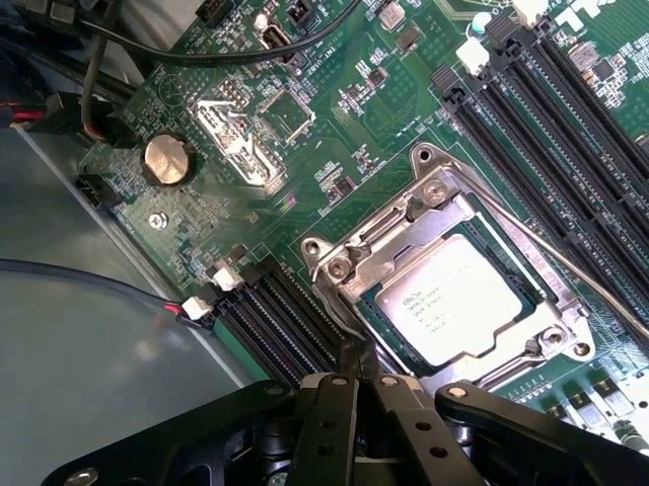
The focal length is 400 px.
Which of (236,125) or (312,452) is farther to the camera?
(236,125)

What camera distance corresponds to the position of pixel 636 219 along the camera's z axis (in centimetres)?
13.3

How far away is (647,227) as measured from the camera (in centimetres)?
13.2

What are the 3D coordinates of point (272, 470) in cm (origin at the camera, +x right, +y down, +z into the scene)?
(-1.3, 5.5, 9.8)

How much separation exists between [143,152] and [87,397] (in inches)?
3.72

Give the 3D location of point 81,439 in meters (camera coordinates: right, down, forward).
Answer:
(-0.069, 0.055, 0.113)

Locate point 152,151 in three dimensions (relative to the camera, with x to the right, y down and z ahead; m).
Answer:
(-0.070, -0.039, 0.162)

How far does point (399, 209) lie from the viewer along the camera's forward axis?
0.15 metres

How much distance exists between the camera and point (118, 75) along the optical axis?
0.581ft

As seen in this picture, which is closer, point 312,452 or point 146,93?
point 312,452

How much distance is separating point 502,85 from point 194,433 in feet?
0.45

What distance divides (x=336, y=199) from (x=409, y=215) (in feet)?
0.09

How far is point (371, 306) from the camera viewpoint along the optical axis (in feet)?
0.51

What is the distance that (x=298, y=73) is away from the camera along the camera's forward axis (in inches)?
5.79

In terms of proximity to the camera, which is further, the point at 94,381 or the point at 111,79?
the point at 111,79

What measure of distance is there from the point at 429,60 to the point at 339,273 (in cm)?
8.3

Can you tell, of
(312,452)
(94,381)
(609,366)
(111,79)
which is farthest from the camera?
(111,79)

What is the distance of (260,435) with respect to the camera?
0.314 ft

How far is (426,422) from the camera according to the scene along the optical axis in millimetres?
87

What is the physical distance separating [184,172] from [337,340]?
0.09m

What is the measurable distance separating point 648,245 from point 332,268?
0.359ft

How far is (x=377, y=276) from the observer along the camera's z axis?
15.0 centimetres

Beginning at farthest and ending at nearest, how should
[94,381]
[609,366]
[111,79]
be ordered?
[111,79]
[609,366]
[94,381]
